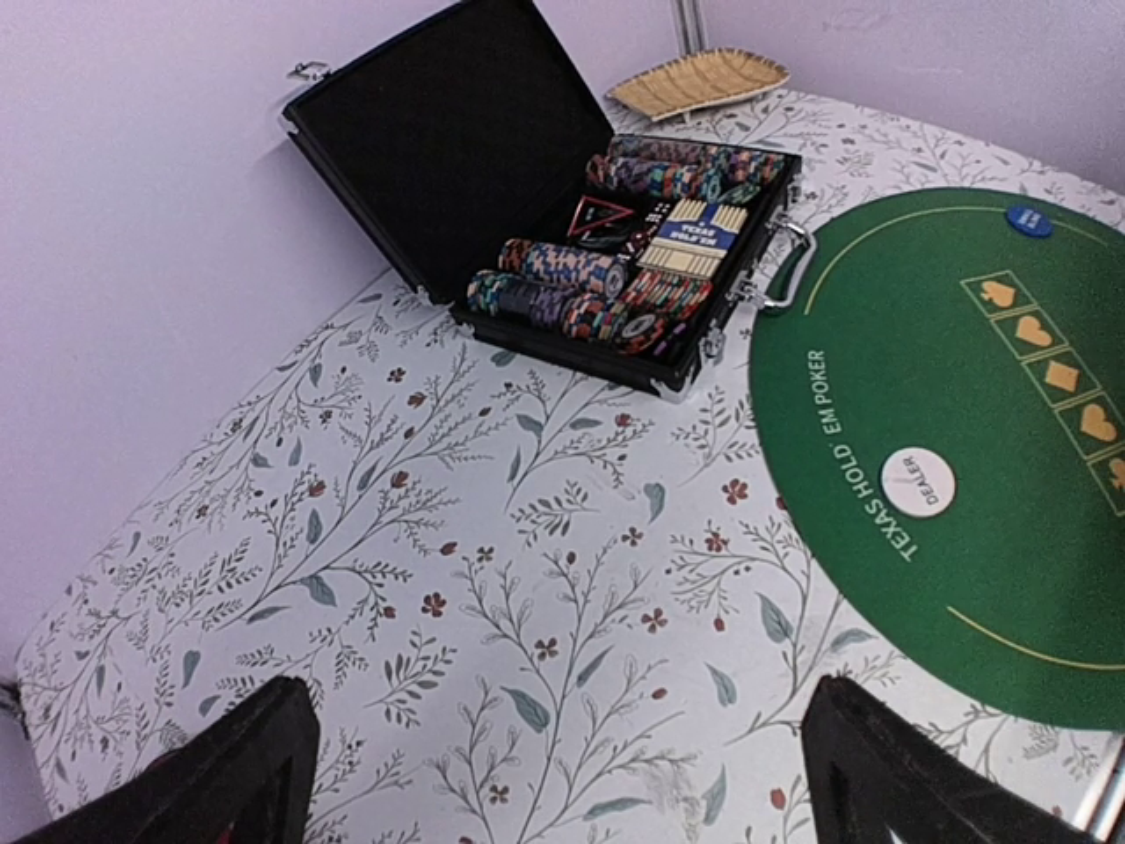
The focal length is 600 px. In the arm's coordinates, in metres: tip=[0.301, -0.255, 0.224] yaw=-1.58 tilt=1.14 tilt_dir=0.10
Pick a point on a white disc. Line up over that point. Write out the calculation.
White disc: pixel (920, 484)
Spot straight below the gripper: (658, 786)
Gap right in the picture ≈ 0.174 m
Gap up in the picture ≈ 0.148 m
Picture right, in the arm's axes = (cos(yaw), sin(yaw)) = (cos(-1.58), sin(-1.58)) = (-0.009, -1.000)
Picture up, in the arm's axes = (-sin(yaw), cos(yaw)) = (1.000, -0.009)
Move = gap right × picture right + gap up × picture up = 0.174 × (-0.009, -1.000) + 0.148 × (1.000, -0.009) = (0.146, -0.175) m
New position = tip + move = (0.301, -0.255) + (0.146, -0.175) = (0.447, -0.430) m
Length of the move = √(0.146² + (-0.175)²) = 0.228 m
Lined up before the move (within 0.02 m)? 0.228 ≥ 0.02, so no
